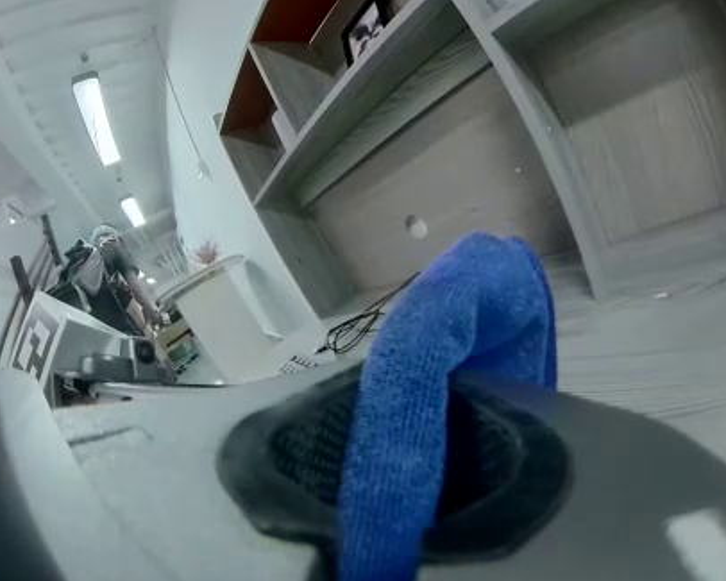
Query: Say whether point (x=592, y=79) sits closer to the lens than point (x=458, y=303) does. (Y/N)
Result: N.
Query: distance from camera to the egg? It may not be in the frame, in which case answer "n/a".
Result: n/a
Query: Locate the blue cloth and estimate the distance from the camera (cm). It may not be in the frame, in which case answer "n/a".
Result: (x=446, y=360), 8.2 centimetres
